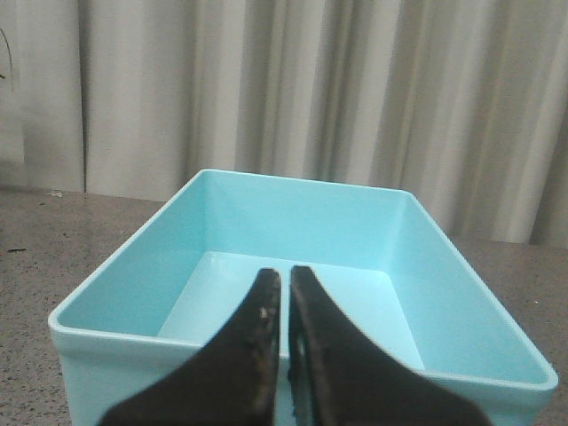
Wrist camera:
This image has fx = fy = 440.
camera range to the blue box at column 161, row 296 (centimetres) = 37
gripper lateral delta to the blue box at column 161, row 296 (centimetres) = left: 10
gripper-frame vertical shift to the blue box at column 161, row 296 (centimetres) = down: 14
